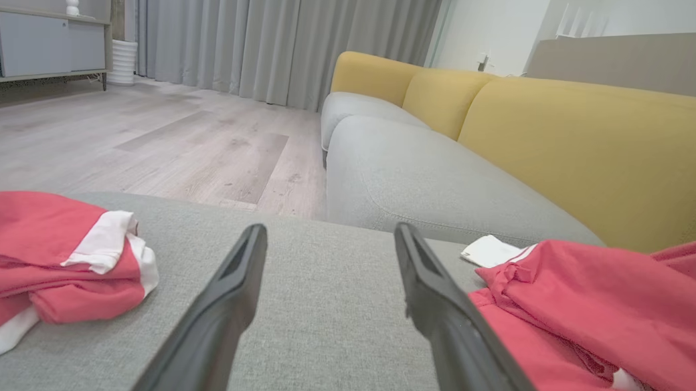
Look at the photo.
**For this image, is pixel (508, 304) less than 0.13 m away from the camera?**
No

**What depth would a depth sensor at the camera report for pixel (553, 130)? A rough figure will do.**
1.0 m

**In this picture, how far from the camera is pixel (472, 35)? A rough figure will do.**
2.5 m

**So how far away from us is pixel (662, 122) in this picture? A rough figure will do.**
0.7 m

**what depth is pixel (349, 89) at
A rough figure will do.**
2.8 m

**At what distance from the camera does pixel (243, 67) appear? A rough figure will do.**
3.4 m

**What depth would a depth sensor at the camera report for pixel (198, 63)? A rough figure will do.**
3.4 m

